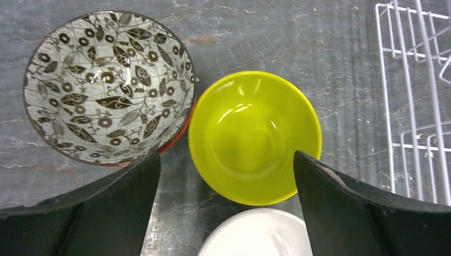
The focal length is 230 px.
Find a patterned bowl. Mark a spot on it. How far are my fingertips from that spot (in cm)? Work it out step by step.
Where the fingertips would meet: at (226, 157), depth ≈ 14.9 cm
Patterned bowl: at (108, 82), depth ≈ 20.6 cm
Forward = object depth - fingertip depth = 20.6 - 14.9 = 5.7 cm
Right of the fingertips ≈ -10.7 cm
Down from the fingertips ≈ -6.0 cm
Straight-line distance = √(forward² + right² + down²) = √(5.7² + (-10.7)² + (-6.0)²) = 13.5 cm
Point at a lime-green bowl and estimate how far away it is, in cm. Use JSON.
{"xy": [254, 124], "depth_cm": 23.3}
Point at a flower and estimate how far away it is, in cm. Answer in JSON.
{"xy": [105, 122], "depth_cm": 20.0}
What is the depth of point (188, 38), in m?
0.257
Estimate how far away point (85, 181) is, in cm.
21.2
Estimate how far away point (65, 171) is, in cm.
21.2
